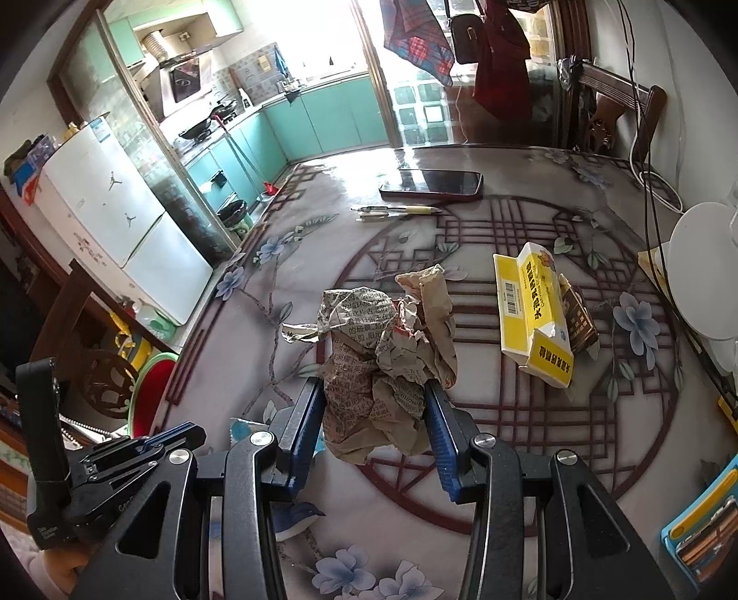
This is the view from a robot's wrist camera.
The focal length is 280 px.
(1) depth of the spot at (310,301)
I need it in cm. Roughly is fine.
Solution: approx. 35 centimeters
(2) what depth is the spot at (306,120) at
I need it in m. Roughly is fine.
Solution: approx. 2.18 meters
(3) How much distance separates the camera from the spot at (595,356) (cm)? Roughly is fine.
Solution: approx. 22 centimeters
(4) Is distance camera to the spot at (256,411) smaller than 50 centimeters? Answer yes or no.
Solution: yes
